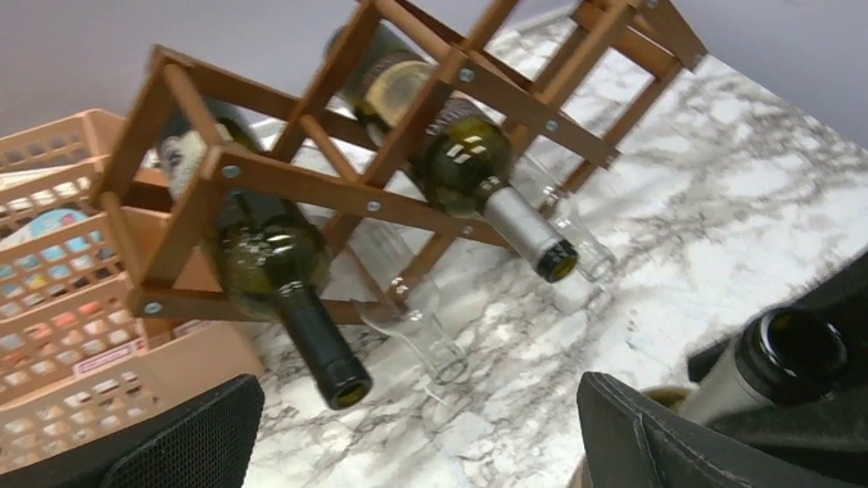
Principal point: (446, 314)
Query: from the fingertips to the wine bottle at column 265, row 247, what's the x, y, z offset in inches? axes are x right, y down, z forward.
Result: (-4.0, -2.4, 7.3)
